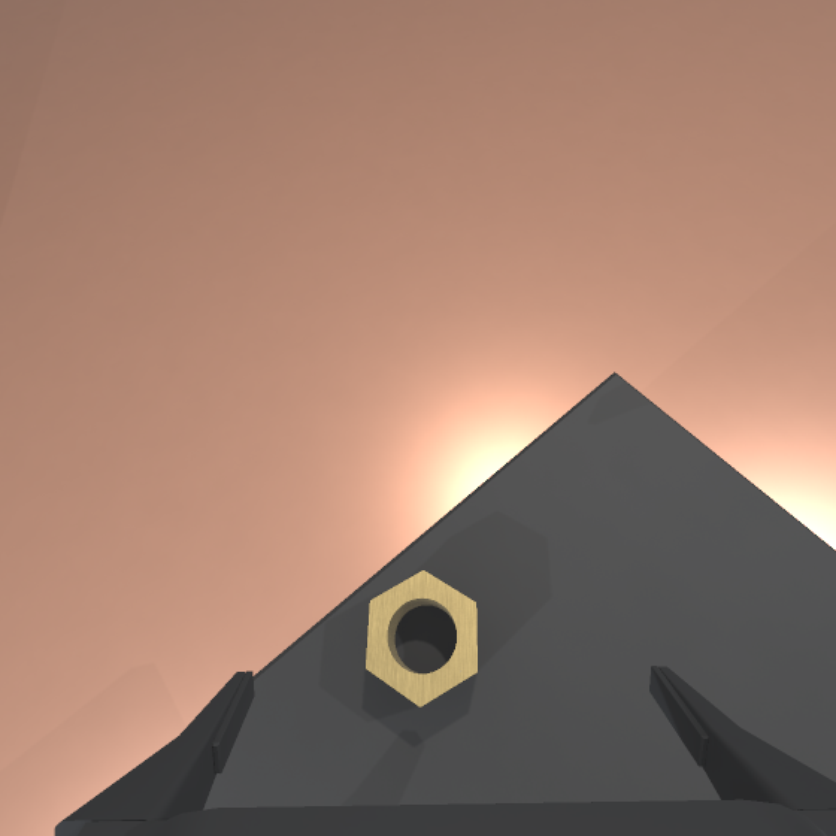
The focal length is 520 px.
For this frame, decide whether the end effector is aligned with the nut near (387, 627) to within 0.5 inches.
nope
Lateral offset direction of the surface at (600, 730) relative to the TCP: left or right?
right
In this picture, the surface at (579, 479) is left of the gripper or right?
right
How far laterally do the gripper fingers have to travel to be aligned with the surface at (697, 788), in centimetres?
right: 8.5
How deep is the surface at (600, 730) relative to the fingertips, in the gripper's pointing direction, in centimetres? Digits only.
4.3
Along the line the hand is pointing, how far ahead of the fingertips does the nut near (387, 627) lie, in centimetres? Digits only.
5.2
